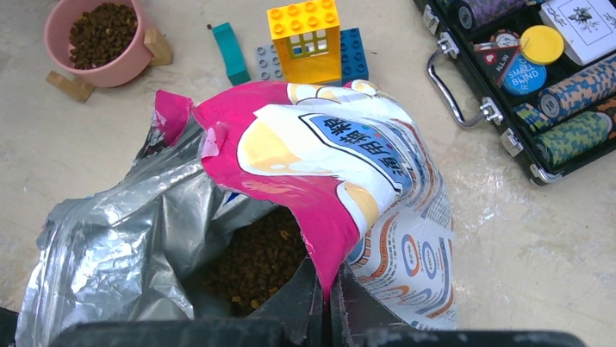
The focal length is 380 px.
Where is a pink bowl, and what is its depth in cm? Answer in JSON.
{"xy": [111, 75], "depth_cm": 45.6}
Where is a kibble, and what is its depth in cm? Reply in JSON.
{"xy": [103, 29], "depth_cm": 46.8}
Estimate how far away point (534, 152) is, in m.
0.401
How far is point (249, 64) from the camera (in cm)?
48.9
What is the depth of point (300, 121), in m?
0.166
